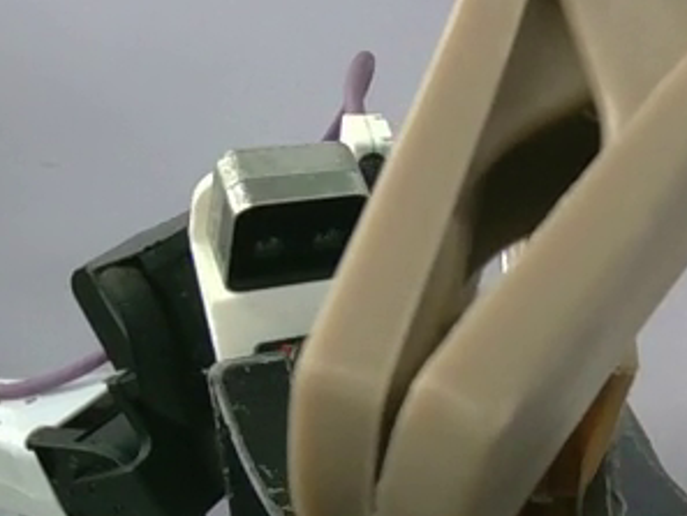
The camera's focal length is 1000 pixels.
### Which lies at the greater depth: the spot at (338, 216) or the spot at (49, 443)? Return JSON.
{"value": "spot at (49, 443)"}

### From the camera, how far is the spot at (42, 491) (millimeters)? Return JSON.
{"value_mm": 467}

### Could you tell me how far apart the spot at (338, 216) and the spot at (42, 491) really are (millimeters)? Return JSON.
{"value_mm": 237}

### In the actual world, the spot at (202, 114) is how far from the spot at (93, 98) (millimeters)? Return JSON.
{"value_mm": 78}

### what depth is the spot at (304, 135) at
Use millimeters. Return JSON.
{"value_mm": 772}

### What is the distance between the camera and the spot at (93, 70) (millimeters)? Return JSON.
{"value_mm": 780}

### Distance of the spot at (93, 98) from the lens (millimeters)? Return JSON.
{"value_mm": 787}

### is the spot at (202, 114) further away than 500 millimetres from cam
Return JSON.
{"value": true}

